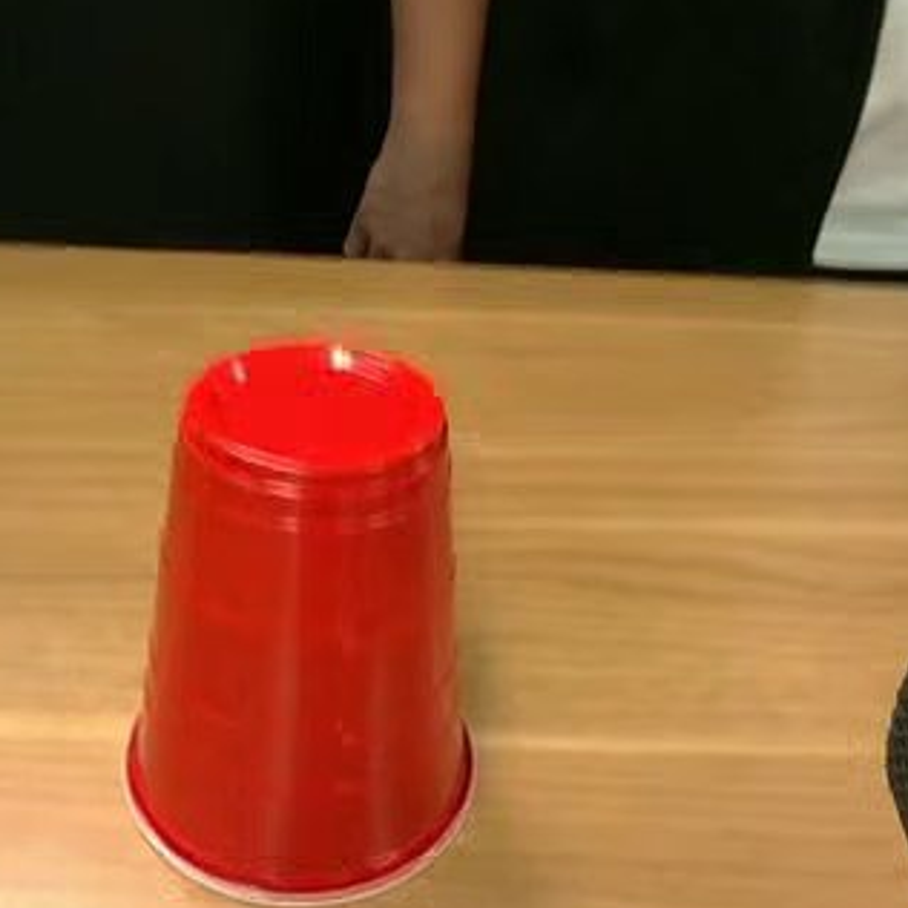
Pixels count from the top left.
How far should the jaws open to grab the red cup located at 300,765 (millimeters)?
71 millimeters.

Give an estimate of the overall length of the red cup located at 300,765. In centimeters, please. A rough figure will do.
13 centimeters.

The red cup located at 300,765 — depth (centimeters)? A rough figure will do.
26 centimeters.

